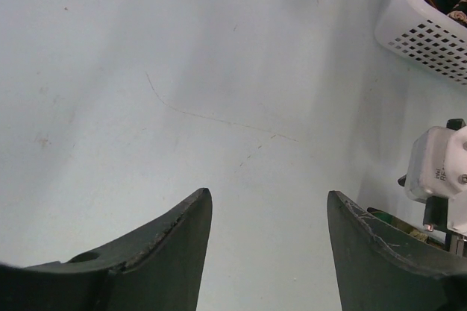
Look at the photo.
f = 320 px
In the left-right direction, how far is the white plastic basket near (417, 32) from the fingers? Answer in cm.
right: 16.0 cm
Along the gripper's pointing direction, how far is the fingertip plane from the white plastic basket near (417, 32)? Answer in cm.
24.1 cm
